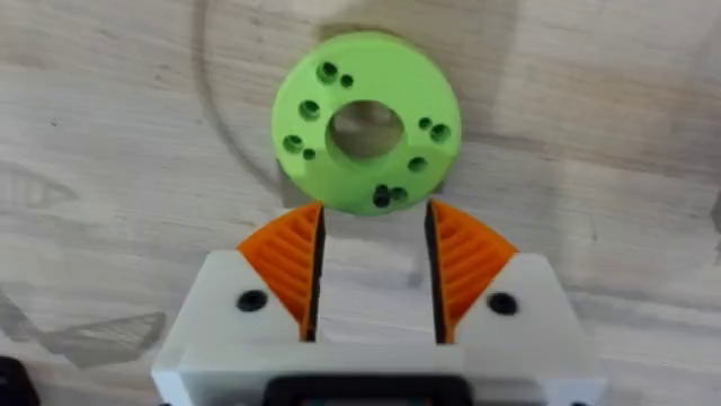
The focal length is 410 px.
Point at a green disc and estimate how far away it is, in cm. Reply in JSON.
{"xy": [364, 67], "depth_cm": 17.4}
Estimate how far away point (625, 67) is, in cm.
19.0
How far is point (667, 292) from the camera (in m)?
0.263
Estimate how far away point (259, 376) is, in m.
0.118
